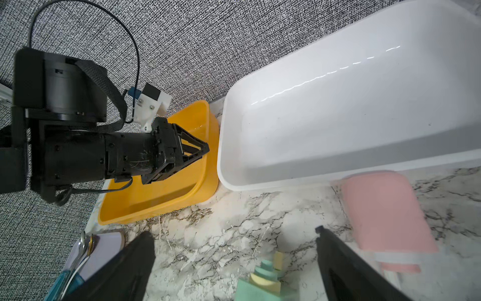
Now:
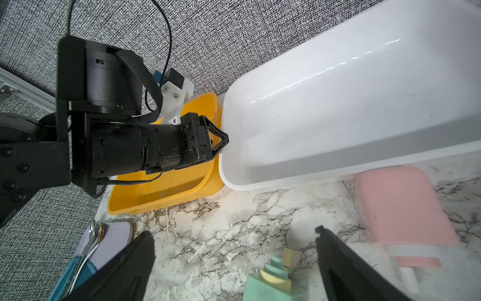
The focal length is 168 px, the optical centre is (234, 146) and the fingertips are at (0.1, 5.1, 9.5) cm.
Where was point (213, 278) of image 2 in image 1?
[205, 286]
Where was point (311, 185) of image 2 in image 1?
[300, 188]
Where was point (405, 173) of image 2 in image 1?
[388, 178]
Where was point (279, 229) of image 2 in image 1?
[270, 233]
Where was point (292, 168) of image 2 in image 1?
[289, 171]
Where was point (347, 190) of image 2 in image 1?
[333, 191]
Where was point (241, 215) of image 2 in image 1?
[233, 221]
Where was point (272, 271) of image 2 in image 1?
[262, 273]
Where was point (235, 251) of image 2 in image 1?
[227, 257]
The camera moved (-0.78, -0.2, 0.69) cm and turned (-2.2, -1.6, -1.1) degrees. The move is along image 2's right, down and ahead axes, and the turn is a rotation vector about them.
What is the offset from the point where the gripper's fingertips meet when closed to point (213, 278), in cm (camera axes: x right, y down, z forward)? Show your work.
Match in image 1: (205, 286)
Lens distortion: small
With the camera's turn undone = (205, 286) rotated by (2.2, 1.6, 1.1) degrees = (208, 274)
Disparity in x = 208 - 213 = -5 px, too small to triangulate
Depth by eye ~ 28.8 cm
Right of the camera ~ -3.6 cm
Down from the camera ~ 21.1 cm
Offset = (right, down, depth) - fingertips = (-3.6, 21.1, 28.8) - (0.1, 5.1, 9.5) = (-3.7, 16.0, 19.3) cm
If I closed now, would that point be between the fingertips? no
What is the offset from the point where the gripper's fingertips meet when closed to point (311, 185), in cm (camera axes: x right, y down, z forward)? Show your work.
Match in image 1: (300, 188)
Lens distortion: small
With the camera's turn undone = (300, 188) rotated by (2.2, 1.6, 1.1) degrees = (304, 183)
Disparity in x = 304 - 311 = -7 px, too small to triangulate
Depth by eye ~ 27.0 cm
Right of the camera ~ 12.5 cm
Down from the camera ~ 5.8 cm
Offset = (right, down, depth) - fingertips = (12.5, 5.8, 27.0) - (0.1, 5.1, 9.5) = (12.4, 0.7, 17.5) cm
If I closed now, would that point be between the fingertips? no
